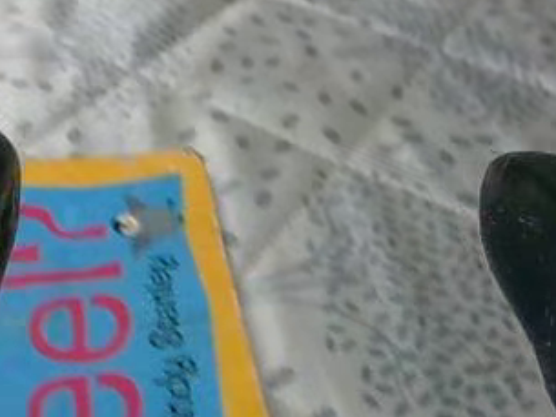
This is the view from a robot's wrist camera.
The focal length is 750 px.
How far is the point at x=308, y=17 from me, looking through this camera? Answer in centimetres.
~35.8 centimetres
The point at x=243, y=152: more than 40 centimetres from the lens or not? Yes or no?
no
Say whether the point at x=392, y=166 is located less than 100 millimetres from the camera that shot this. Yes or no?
no
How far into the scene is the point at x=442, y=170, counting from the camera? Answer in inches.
~11.1 inches
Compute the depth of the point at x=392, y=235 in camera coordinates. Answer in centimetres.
~25.5 centimetres
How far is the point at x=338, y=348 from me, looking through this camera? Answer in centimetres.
~21.9 centimetres
